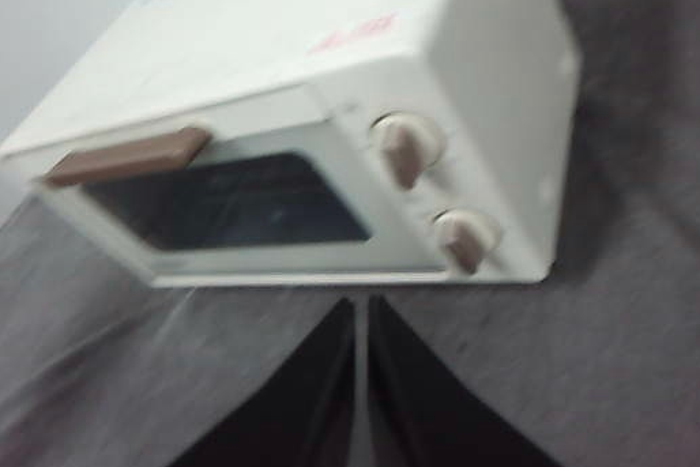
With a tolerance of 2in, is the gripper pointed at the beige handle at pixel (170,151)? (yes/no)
no
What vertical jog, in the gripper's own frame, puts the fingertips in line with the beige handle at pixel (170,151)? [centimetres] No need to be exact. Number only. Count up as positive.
-4
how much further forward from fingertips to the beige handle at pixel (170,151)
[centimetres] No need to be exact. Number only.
21
